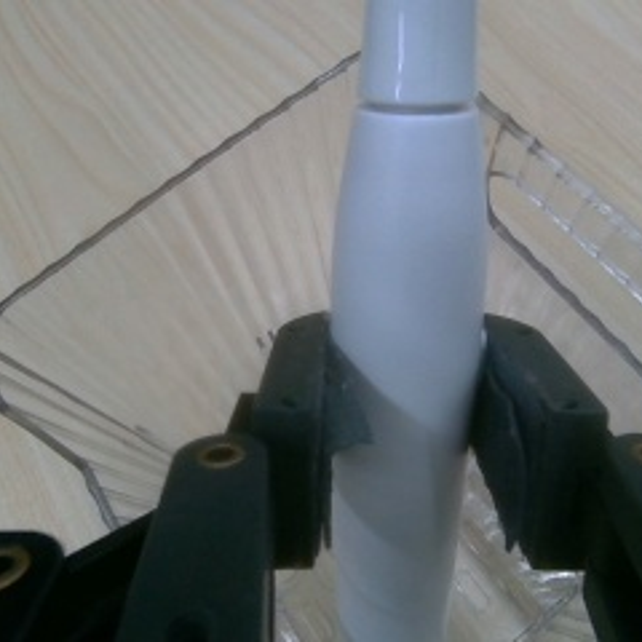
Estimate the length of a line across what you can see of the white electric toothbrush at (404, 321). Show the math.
Physical span ~ 2.2 cm
Opposite edges: (333, 321), (480, 321)
Span in the image = 480 - 333 = 147 px
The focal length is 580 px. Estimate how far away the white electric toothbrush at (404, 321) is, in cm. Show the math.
Distance from the camera = focal length * physical span / span in the image = 580 * 2.2 / 147 = 8.7 cm
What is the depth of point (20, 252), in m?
0.227
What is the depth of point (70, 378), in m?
0.204
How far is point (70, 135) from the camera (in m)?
0.251
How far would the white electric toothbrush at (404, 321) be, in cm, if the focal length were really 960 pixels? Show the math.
Distance from the camera = focal length * physical span / span in the image = 960 * 2.2 / 147 = 14.4 cm
